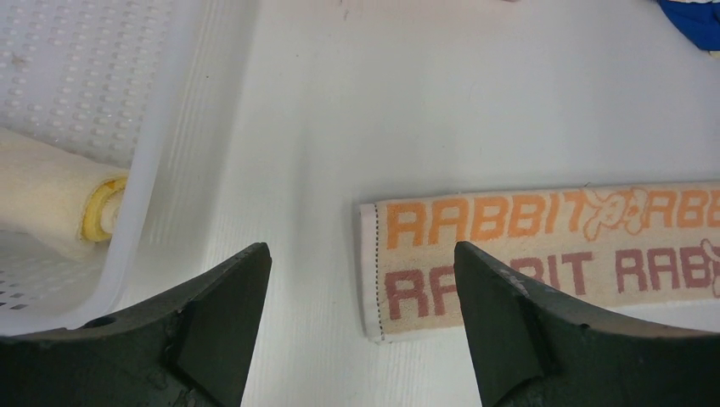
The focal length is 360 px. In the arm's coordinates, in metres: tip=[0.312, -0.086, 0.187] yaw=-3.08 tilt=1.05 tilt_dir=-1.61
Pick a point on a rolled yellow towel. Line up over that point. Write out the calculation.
Rolled yellow towel: at (51, 193)
Going straight down, the gripper lands at: (322, 258)
Gap right in the picture: about -0.173 m
Gap up in the picture: about 0.040 m
Picture right, in the arm's axes = (cos(yaw), sin(yaw)) = (cos(-3.08), sin(-3.08)) = (-0.998, -0.062)
Picture up, in the arm's axes = (-sin(yaw), cos(yaw)) = (0.062, -0.998)
Move = gap right * picture right + gap up * picture up = -0.173 * (-0.998, -0.062) + 0.040 * (0.062, -0.998) = (0.175, -0.029) m
New position = tip + move = (0.312, -0.086) + (0.175, -0.029) = (0.487, -0.115) m
Distance to move = sqrt(0.175^2 + (-0.029)^2) = 0.177 m
Already lined up (within 0.02 m)? 0.177 >= 0.02, so no
